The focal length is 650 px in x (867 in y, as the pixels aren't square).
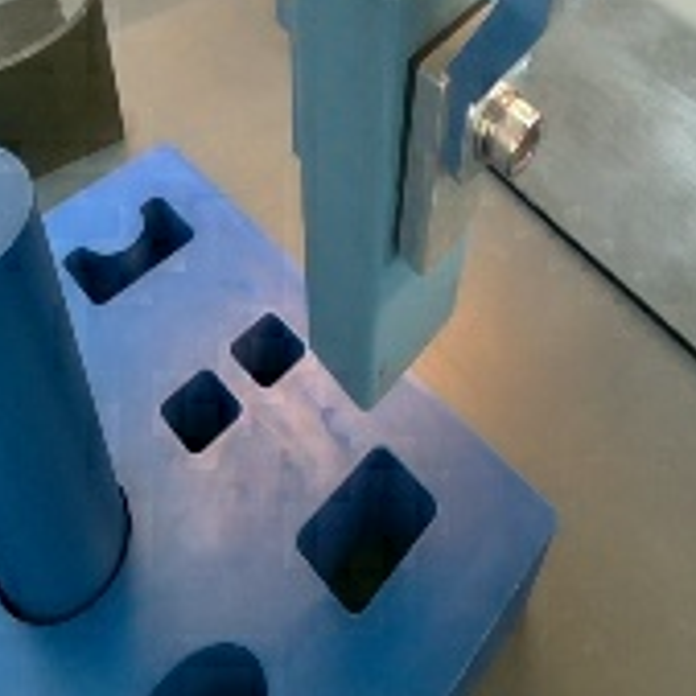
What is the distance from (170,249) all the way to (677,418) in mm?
249

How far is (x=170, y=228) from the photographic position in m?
0.302

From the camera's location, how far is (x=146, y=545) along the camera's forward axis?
209mm

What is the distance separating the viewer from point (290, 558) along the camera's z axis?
0.208 meters

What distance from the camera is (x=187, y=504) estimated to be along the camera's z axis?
217mm

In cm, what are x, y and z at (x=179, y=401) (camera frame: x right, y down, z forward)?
(-6.4, 1.5, 24.4)

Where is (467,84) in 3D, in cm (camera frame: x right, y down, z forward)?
(2.3, -3.8, 12.1)

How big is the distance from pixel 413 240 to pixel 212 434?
0.474 feet

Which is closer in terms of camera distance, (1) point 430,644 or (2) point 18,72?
(1) point 430,644

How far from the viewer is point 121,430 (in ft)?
0.758

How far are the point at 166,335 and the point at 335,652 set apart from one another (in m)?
0.116

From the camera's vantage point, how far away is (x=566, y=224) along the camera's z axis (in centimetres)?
36.8

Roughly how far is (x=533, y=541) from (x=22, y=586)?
0.158m

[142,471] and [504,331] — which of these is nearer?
[142,471]

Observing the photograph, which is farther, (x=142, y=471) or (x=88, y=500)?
(x=142, y=471)

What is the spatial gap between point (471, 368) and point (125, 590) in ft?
0.598

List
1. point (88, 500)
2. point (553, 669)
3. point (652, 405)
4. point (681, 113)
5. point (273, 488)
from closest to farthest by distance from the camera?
point (88, 500), point (273, 488), point (553, 669), point (652, 405), point (681, 113)

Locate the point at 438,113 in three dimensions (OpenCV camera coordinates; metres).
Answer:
(0.018, -0.034, 0.124)

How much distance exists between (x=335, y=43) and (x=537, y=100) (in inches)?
11.50

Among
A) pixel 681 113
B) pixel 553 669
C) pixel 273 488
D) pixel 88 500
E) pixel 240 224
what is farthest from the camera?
pixel 681 113

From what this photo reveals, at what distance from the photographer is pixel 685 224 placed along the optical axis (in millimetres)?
333

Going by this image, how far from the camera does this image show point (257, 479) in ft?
0.732

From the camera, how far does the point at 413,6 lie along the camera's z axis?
116mm
